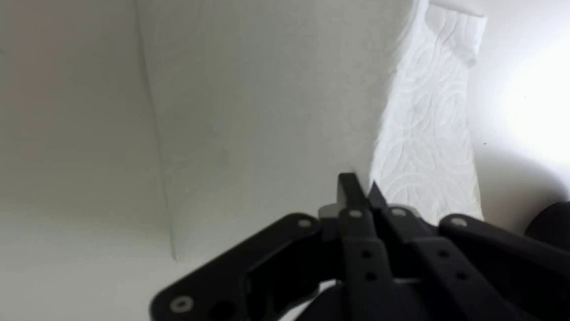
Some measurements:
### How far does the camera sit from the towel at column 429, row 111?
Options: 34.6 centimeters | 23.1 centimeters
23.1 centimeters

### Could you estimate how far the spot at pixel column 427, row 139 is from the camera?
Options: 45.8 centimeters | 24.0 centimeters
24.0 centimeters

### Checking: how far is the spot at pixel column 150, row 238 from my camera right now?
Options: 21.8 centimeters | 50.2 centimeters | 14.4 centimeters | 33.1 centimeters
21.8 centimeters

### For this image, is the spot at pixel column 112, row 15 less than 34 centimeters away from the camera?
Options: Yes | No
Yes

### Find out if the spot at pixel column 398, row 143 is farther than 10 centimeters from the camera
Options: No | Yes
Yes

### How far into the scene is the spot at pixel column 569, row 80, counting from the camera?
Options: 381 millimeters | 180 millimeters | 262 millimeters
262 millimeters

